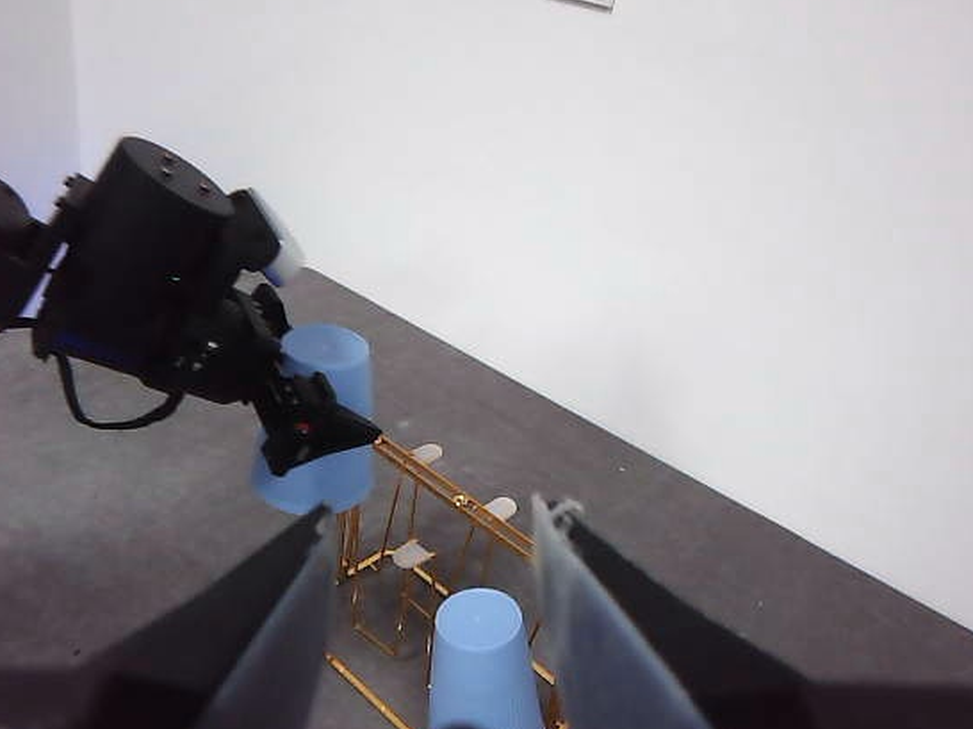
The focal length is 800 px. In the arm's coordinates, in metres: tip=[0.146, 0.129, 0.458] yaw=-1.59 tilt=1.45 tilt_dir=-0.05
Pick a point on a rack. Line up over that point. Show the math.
Rack: pixel (403, 558)
Going straight down, the gripper lands: below the image
Gap right in the image ≈ 0.031 m
Gap up in the image ≈ 0.327 m
Image right, in the arm's axes = (cos(yaw), sin(yaw)) = (cos(-1.59), sin(-1.59)) = (-0.019, -1.000)
Image up, in the arm's axes = (-sin(yaw), cos(yaw)) = (1.000, -0.019)
Move = gap right × image right + gap up × image up = 0.031 × (-0.019, -1.000) + 0.327 × (1.000, -0.019) = (0.326, -0.037) m
Target = tip + move = (0.146, 0.129) + (0.326, -0.037) = (0.472, 0.092) m
Distance to move = √(0.326² + (-0.037)²) = 0.328 m
Lined up already (within 0.02 m)? 0.328 ≥ 0.02, so no
